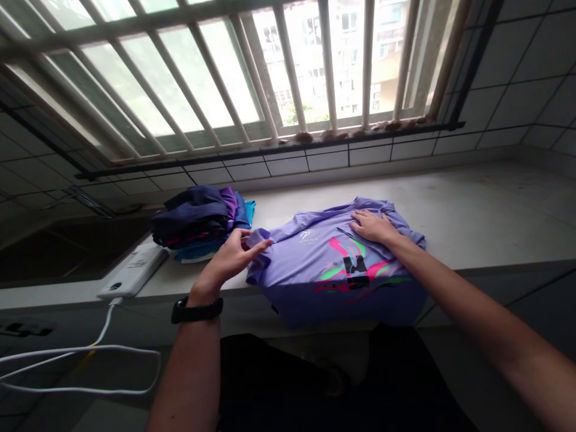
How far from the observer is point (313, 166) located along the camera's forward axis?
2.291 feet

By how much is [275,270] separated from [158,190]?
2.335 ft

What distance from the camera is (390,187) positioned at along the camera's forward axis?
23.29 inches

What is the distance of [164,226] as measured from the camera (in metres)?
0.44

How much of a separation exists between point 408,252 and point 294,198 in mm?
462

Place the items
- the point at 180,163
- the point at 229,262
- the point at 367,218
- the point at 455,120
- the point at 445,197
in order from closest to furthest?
the point at 229,262 < the point at 367,218 < the point at 445,197 < the point at 455,120 < the point at 180,163

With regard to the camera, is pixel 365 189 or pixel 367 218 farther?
pixel 365 189

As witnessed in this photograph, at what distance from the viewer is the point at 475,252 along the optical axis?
1.066 feet

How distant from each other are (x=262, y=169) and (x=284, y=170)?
7.8 cm

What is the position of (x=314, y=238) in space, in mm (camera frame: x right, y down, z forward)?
(66, 72, 453)

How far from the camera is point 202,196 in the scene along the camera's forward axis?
19.39 inches

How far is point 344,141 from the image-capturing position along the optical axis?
62.4 cm

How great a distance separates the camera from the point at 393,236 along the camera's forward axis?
1.147 feet

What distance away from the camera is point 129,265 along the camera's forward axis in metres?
0.48

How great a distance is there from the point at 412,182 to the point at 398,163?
0.419 ft

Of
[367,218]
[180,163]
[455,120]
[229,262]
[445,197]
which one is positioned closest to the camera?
[229,262]

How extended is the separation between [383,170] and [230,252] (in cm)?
66.9

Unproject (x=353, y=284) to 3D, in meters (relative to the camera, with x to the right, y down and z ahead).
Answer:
(0.125, 0.174, 0.341)

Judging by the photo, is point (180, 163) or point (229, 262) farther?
point (180, 163)

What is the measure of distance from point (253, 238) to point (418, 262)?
0.944ft

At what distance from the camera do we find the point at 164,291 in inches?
15.95

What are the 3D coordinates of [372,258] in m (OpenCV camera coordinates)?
(0.171, 0.114, 0.358)
